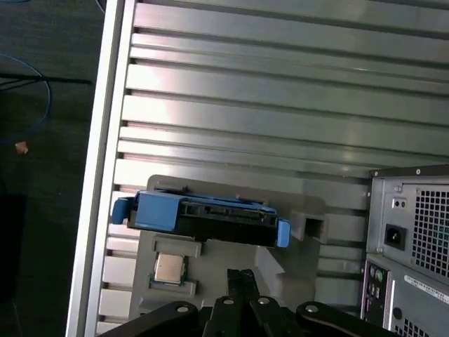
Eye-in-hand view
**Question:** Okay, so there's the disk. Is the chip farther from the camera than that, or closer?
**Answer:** Farther.

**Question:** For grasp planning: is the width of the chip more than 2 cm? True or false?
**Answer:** True.

